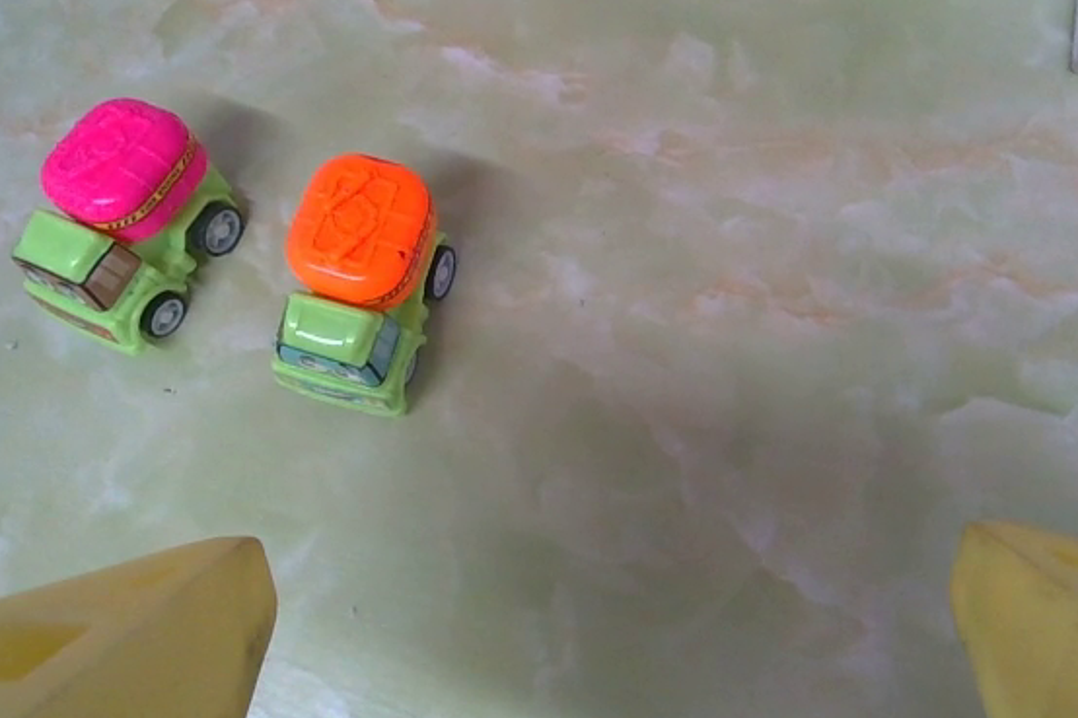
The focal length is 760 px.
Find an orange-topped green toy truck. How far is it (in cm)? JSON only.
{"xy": [368, 250], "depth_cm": 14.7}
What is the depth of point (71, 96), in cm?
20.5
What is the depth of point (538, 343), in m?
0.174
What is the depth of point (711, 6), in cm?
20.1
